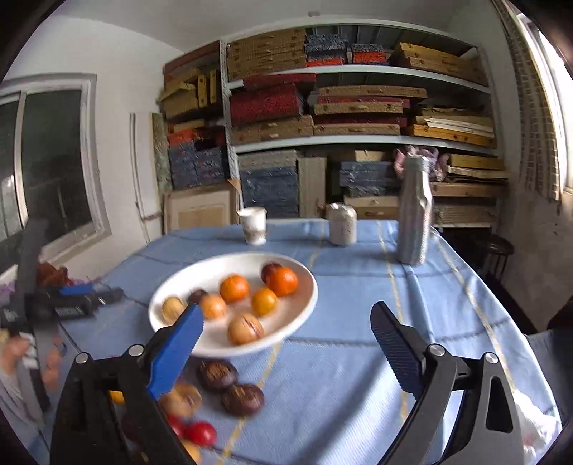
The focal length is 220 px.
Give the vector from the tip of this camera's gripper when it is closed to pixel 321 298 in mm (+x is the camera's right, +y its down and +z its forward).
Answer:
(51, 49, 206)

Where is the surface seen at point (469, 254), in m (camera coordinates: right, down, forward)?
(1.222, 0.068, 1.117)

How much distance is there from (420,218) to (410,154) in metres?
1.04

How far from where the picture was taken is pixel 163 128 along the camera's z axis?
4.615 feet

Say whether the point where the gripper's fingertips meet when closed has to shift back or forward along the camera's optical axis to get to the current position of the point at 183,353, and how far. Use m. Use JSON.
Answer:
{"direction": "back", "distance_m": 0.045}

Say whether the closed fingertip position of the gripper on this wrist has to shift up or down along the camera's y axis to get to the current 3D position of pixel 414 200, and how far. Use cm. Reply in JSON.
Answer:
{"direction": "up", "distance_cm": 11.6}

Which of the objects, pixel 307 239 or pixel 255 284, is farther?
pixel 307 239

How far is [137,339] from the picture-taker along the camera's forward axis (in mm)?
256

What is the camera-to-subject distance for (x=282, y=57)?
1018mm

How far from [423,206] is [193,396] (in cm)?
44.3

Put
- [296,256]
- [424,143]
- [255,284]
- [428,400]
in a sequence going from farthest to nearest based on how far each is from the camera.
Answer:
[424,143]
[296,256]
[255,284]
[428,400]

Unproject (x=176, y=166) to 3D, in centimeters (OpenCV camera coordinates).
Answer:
(-90.8, -62.6, 155.0)

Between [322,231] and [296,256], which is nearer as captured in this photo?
[296,256]

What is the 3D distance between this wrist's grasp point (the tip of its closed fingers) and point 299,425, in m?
0.13

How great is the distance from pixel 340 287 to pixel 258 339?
0.18m

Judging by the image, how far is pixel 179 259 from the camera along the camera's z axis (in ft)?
1.71

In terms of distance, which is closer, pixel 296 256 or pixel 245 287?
pixel 245 287

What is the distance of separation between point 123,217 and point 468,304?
1.73 meters

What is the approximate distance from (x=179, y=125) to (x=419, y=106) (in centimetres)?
180.8

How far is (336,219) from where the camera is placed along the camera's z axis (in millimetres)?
493

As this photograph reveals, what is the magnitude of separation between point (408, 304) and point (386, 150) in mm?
1309

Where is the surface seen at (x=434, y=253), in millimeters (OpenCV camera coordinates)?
(323, 20, 408)

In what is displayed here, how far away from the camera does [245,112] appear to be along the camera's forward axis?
3.755 feet

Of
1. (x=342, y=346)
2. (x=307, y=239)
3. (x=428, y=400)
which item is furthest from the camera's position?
(x=307, y=239)

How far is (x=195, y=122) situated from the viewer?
57.14 inches

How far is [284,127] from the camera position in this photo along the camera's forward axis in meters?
1.21

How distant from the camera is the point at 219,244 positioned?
597mm
